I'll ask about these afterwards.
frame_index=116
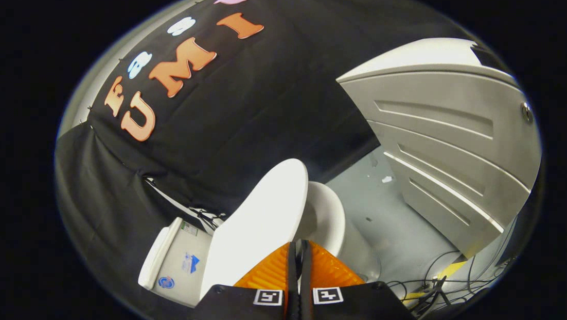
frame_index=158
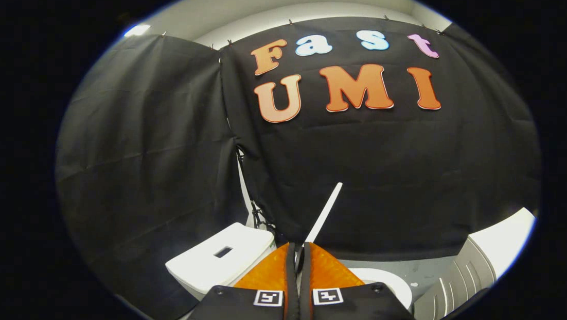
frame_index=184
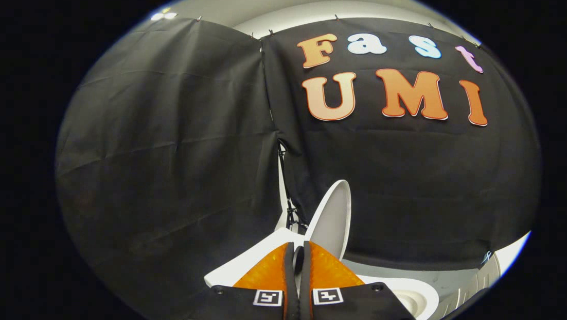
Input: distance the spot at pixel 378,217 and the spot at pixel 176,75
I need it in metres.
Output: approx. 1.553 meters
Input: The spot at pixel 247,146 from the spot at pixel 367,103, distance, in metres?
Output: approx. 0.797 meters
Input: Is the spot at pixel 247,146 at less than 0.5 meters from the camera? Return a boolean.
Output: false
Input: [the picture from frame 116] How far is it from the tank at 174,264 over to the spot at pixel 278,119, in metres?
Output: approx. 0.965 meters
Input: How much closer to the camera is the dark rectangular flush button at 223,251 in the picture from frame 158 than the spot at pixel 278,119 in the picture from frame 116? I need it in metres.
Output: 0.567 meters
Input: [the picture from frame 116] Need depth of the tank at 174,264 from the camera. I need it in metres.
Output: approx. 0.362 meters
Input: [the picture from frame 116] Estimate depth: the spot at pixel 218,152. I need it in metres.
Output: approx. 1.059 meters
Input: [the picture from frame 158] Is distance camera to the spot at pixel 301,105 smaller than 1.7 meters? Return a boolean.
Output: true
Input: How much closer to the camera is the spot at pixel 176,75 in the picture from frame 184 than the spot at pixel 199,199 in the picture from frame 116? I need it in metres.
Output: 0.679 meters
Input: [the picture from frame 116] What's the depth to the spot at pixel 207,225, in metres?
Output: approx. 1.313 meters
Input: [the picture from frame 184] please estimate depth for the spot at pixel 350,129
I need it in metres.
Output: approx. 0.963 meters
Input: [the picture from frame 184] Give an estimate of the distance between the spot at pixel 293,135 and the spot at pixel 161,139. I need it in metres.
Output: approx. 0.920 meters
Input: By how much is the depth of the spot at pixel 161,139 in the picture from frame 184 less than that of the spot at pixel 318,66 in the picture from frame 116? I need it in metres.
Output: 0.228 meters
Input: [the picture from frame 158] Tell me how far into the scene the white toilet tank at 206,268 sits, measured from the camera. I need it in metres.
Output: approx. 0.329 meters
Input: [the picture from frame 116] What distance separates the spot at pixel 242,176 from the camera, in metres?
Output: approx. 1.177 meters
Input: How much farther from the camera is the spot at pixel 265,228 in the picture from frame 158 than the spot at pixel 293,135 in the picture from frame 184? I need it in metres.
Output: 0.228 meters
